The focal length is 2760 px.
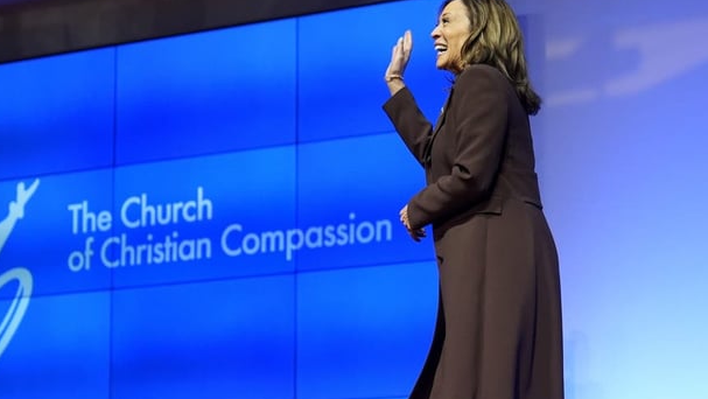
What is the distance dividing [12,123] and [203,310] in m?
1.53

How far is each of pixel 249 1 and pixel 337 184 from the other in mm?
1137

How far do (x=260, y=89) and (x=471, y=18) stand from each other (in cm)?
409

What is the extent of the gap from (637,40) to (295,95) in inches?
61.3

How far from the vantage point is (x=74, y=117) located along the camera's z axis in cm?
1120

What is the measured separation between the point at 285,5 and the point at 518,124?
4548 millimetres

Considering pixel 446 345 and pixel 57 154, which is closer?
pixel 446 345

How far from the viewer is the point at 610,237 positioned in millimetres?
9196

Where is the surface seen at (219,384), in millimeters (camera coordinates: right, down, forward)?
(-497, 686, 10243)

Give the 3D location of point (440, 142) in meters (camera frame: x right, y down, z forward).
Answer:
(0.20, -0.13, 6.35)

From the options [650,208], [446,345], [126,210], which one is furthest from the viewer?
[126,210]

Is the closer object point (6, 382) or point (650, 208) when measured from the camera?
point (650, 208)

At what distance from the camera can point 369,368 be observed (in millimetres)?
9698

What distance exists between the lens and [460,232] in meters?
6.17

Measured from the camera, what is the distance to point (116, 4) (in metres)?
11.4

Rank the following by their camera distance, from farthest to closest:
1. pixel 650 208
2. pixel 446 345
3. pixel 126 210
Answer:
pixel 126 210 → pixel 650 208 → pixel 446 345

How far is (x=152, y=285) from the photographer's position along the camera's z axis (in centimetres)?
1068

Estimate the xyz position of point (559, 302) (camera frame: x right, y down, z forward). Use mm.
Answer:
(463, 233, 6229)

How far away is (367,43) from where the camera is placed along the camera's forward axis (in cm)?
1007

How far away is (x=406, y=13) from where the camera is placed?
389 inches

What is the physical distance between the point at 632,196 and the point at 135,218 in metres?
2.46

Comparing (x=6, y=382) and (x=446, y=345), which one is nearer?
(x=446, y=345)

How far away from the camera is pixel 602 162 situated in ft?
30.5
